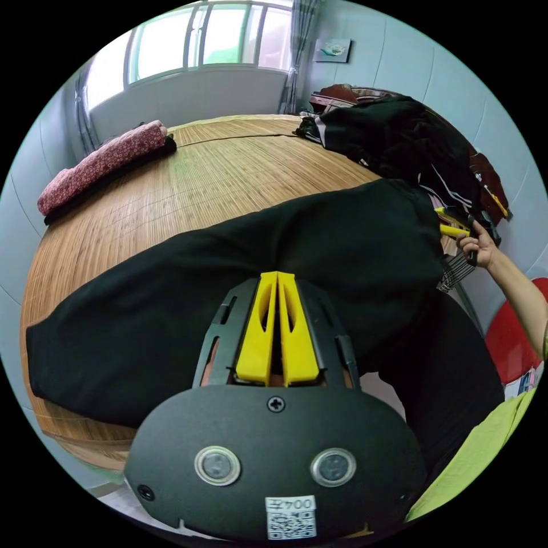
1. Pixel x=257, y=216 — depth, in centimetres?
It's roughly 20.4cm from the lens.
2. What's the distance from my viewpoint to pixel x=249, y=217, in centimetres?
Around 20.3cm.
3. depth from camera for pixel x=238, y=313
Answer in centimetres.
Somewhere near 8.7cm.
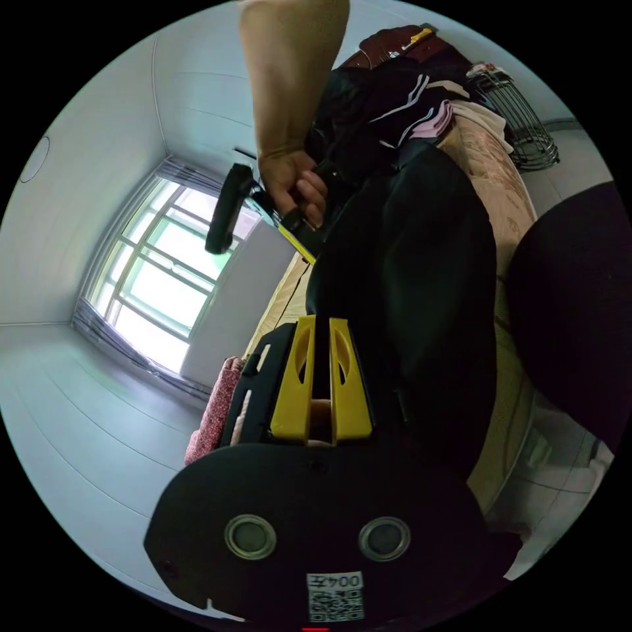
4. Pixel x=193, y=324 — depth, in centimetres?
It's roughly 236.7cm from the lens.
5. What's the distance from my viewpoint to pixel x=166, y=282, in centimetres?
Around 220.5cm.
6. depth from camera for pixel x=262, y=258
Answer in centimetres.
Somewhere near 260.2cm.
